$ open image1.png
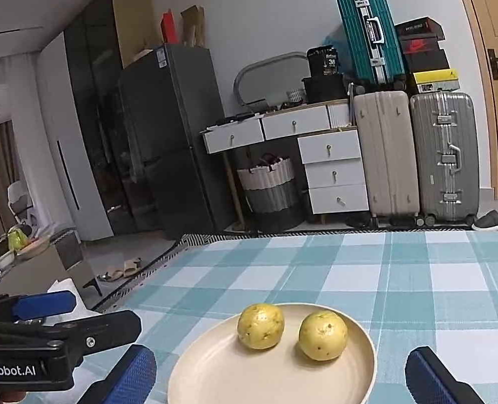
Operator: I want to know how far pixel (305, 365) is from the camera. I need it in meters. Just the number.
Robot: 0.26
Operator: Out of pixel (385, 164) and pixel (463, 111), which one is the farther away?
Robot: pixel (385, 164)
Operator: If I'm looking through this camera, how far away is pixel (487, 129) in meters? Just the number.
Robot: 1.59
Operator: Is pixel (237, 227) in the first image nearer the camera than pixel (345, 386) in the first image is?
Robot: No
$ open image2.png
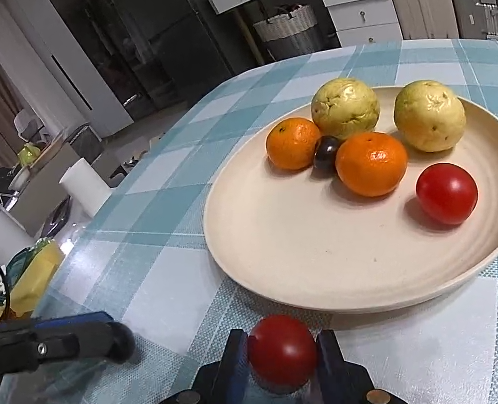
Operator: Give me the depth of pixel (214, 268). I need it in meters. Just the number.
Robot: 0.20
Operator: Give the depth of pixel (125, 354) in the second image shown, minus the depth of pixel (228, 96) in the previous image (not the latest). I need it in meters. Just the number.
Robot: -2.22
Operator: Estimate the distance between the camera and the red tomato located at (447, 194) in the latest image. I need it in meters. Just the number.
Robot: 0.12
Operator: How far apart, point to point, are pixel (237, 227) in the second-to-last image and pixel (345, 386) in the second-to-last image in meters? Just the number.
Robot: 1.98
